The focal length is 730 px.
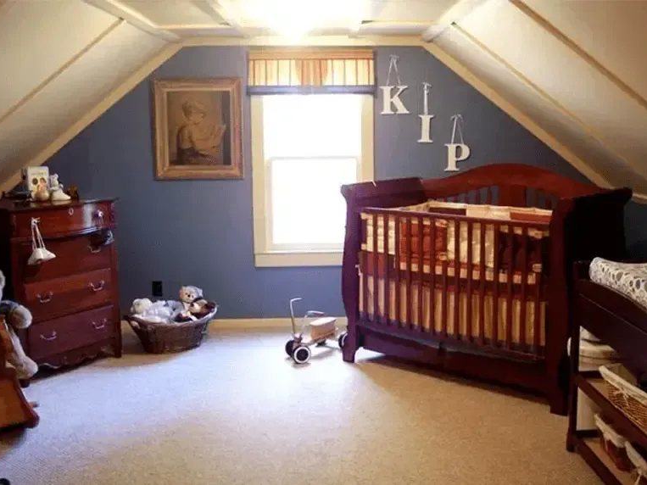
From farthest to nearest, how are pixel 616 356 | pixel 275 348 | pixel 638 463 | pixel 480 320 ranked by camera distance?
pixel 275 348 → pixel 480 320 → pixel 616 356 → pixel 638 463

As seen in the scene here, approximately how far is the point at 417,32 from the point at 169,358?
2402mm

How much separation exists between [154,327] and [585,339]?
2342 millimetres

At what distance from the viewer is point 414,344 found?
12.5ft

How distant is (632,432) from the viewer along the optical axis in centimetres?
235

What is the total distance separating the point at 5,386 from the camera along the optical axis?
3122mm

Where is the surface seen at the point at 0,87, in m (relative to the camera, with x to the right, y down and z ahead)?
(-1.40, -0.67, 3.18)

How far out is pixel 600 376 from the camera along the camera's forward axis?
282 cm

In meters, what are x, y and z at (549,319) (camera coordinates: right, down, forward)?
(1.01, 0.34, 3.27)

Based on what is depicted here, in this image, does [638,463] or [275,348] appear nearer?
[638,463]

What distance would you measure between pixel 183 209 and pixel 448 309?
1921mm

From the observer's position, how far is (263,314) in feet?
15.7

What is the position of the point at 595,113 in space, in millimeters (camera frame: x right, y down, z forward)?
(1270, -603, 3425)

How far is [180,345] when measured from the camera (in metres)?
4.25

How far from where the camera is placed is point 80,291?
3947mm

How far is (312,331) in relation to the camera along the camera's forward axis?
4.21m

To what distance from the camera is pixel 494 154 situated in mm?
4637

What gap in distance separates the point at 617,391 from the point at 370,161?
2.50 m

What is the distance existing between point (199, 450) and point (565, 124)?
2.61 meters

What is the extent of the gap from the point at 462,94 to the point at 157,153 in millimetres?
1953

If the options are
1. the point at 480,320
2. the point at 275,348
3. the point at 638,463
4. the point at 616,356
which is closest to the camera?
the point at 638,463

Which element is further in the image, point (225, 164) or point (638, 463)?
point (225, 164)

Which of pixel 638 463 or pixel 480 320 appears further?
pixel 480 320
